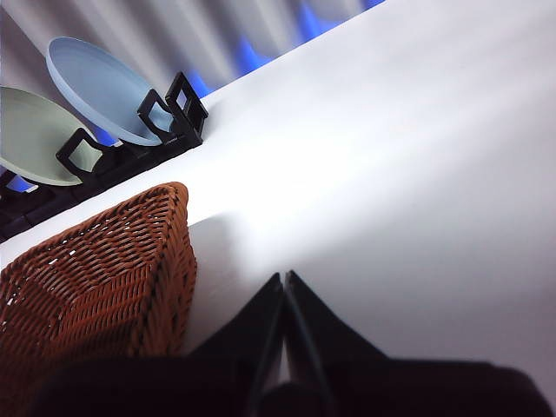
In the pointing direction, the distance still to close between the jaws and the basket located at [95, 278] is 21.8cm.
Aligning the TCP with the basket located at [95, 278] requires a shift to the left.
